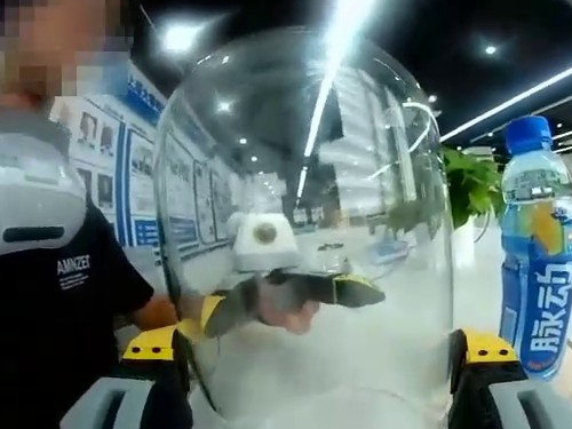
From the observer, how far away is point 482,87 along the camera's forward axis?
2.322 m

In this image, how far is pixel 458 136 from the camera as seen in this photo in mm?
3939

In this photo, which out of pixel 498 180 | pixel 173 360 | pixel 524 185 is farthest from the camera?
pixel 498 180

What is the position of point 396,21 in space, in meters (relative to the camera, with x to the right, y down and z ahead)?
(1.030, -2.003, 1.690)

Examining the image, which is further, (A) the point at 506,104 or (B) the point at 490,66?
(A) the point at 506,104

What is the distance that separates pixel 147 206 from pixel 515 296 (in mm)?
2345

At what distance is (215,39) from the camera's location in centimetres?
199.0

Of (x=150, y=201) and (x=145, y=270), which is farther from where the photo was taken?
(x=150, y=201)

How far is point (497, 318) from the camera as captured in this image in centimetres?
21.3

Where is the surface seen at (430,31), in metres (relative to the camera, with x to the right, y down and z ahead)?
(1.464, -2.020, 1.701)

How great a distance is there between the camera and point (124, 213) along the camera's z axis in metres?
1.591

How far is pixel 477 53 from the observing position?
1.748 meters

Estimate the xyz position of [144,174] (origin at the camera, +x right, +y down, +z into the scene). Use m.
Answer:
(-1.327, -0.363, 1.957)

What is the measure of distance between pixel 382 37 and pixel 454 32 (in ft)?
2.836

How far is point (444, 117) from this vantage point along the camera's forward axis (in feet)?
10.937

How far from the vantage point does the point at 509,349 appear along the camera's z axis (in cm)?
5.1

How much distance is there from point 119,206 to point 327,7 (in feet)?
8.013

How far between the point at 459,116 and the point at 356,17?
9.328 feet

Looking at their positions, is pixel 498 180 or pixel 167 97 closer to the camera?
pixel 498 180

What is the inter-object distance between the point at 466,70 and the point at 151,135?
3.876m

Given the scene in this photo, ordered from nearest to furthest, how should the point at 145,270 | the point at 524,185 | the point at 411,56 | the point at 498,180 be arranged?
the point at 524,185
the point at 498,180
the point at 145,270
the point at 411,56

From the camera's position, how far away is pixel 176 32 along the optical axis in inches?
66.67

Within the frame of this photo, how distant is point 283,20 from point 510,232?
256.0cm
